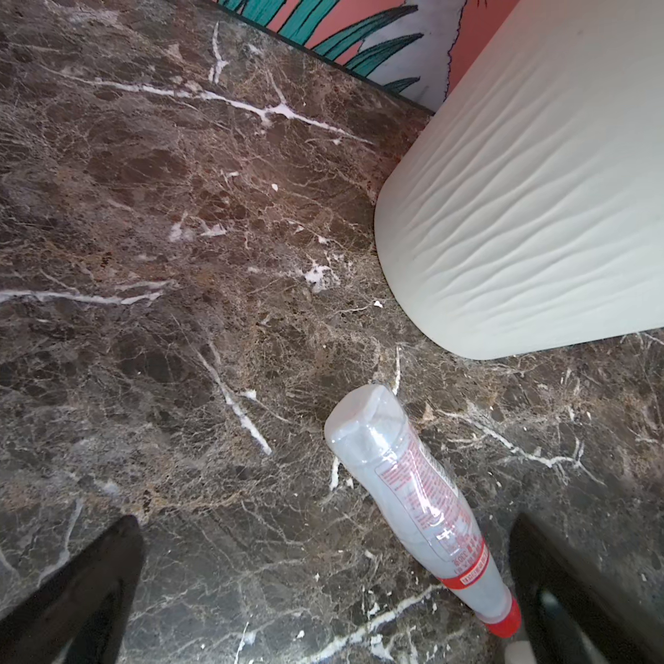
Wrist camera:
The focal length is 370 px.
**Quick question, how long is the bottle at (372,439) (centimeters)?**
20.9 centimeters

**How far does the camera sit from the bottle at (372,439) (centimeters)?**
23.7 centimeters

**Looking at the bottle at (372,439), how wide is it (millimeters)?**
52 millimeters

